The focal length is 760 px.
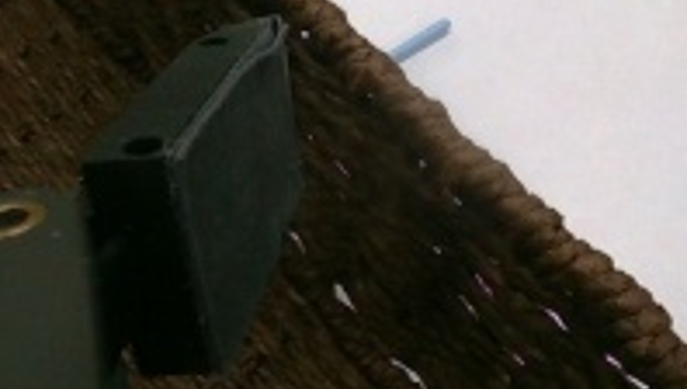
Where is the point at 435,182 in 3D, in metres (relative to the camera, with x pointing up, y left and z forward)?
(0.002, -0.017, 0.134)

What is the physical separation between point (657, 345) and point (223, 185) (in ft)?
0.225

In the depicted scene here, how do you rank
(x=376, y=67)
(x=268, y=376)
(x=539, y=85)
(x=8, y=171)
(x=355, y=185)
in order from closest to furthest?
(x=376, y=67)
(x=355, y=185)
(x=268, y=376)
(x=8, y=171)
(x=539, y=85)

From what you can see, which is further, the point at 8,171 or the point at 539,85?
the point at 539,85

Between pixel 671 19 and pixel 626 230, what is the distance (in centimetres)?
11.1

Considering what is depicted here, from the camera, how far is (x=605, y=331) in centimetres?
11.7

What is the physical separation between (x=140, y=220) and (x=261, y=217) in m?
0.023

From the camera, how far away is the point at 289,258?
0.772 feet

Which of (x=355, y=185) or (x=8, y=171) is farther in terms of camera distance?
(x=8, y=171)

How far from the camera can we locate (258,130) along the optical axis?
10.2 cm

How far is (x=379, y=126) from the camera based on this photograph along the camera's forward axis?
13.8 centimetres

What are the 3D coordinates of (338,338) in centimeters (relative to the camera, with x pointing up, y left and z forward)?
(-4.2, 0.0, 22.8)

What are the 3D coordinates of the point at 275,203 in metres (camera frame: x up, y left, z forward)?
(-0.001, 0.009, 0.109)

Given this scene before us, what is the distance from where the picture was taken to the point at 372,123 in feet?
0.460

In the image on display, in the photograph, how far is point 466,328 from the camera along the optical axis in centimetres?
16.0

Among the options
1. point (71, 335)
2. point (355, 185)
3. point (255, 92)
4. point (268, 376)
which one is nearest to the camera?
point (71, 335)

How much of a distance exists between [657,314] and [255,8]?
0.094 m

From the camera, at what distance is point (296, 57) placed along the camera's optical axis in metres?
0.150

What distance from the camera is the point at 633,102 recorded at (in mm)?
283

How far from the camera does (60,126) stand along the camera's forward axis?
0.255m

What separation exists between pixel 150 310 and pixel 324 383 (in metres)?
0.143

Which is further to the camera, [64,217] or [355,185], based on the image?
[355,185]

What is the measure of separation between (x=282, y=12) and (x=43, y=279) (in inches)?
3.25
